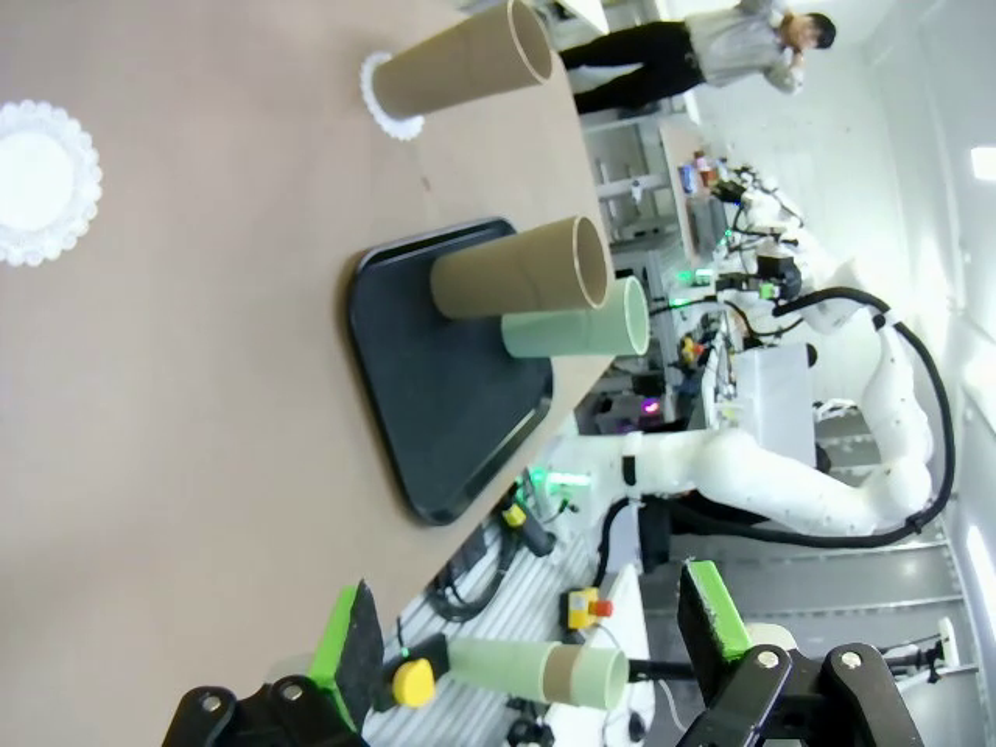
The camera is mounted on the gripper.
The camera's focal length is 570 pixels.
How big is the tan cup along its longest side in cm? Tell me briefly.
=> It's 17.2 cm long.
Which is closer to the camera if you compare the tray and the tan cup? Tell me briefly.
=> It's the tan cup.
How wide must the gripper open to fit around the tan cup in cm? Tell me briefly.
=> That'd be about 7.0 cm.
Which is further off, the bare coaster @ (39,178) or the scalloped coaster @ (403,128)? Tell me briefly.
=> That would be the scalloped coaster.
